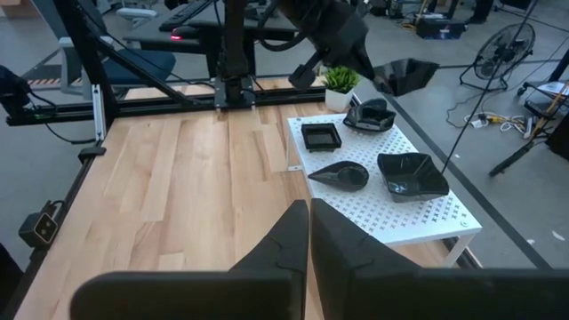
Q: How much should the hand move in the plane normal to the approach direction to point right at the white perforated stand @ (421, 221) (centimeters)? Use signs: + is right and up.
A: (18.7, -16.7)
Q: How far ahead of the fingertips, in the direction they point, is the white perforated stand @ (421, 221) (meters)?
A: 0.254
